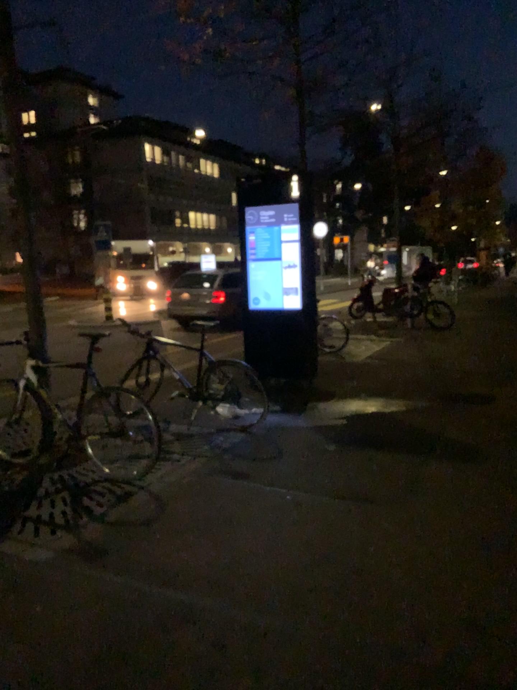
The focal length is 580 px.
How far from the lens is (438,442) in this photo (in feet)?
15.5

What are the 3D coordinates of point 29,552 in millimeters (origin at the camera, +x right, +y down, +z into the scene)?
(-1187, 1120, 3010)

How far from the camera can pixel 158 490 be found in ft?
12.6

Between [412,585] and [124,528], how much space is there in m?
1.60

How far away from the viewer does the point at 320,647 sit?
7.41 ft

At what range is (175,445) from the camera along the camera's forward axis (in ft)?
15.8

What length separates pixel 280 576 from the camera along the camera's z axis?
9.04 feet

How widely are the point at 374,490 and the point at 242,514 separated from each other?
92cm

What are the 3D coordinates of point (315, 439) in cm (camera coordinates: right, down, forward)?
(48, 85, 485)

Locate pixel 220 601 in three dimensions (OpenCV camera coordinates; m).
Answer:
(-0.16, 1.17, 2.57)

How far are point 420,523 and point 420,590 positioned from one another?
70 centimetres

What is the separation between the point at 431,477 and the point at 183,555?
1.89 metres

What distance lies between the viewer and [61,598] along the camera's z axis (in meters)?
2.59

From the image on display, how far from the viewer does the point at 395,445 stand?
4684 mm

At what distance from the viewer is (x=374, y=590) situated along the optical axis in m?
2.64

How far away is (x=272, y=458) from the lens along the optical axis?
14.5 feet
